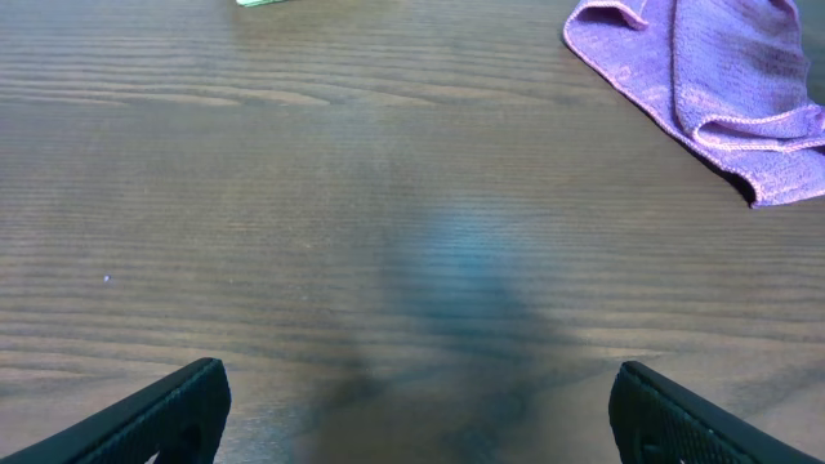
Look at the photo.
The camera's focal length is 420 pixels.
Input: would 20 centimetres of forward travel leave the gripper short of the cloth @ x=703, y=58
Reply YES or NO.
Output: YES
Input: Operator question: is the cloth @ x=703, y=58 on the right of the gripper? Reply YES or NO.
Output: YES
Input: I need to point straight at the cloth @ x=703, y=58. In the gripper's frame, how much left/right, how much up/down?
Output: 21.5 centimetres to the right / 5.3 centimetres up
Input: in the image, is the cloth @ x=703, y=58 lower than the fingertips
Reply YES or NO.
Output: NO
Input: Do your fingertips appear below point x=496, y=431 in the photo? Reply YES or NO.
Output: NO
